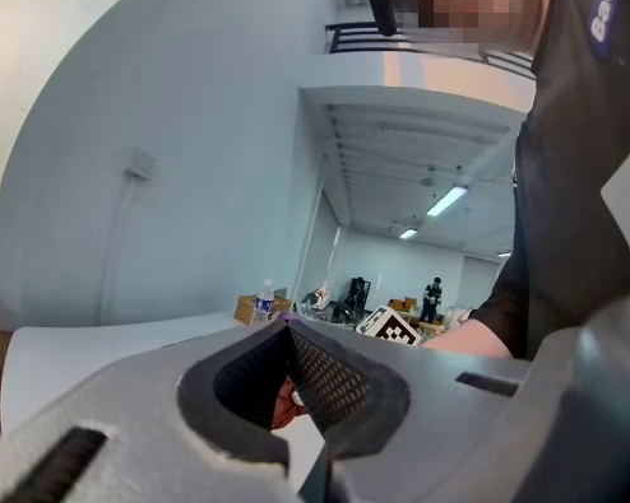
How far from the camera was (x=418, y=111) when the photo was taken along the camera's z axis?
1.475m

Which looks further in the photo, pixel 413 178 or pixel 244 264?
pixel 413 178

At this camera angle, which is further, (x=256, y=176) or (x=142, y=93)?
(x=256, y=176)

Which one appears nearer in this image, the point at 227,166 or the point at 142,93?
the point at 142,93

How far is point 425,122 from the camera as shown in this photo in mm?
1595

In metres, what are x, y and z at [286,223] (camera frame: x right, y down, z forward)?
(-0.252, -0.247, 1.672)

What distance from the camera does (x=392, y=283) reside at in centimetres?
527.5

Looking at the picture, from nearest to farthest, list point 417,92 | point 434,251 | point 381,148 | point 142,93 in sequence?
point 142,93, point 417,92, point 381,148, point 434,251

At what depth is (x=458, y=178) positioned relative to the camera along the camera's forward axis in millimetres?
2373

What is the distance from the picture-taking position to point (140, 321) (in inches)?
21.44

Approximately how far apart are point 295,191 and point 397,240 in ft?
14.237

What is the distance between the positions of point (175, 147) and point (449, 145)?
2.554 metres

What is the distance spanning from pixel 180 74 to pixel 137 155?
1.171 feet

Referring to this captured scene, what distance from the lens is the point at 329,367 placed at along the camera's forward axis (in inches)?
2.98

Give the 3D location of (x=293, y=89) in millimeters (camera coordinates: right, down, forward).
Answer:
(-124, -1232, 1162)

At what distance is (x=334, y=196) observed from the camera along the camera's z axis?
373.6 cm

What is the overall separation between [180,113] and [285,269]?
63.13 inches

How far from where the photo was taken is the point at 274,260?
5.340 ft

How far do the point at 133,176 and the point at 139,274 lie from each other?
34.2cm

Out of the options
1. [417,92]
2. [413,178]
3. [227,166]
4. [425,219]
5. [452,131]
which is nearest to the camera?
[227,166]

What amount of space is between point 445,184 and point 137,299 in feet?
11.698

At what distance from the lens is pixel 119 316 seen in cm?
45.3

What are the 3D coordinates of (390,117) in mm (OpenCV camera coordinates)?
(820, -1331, 1656)
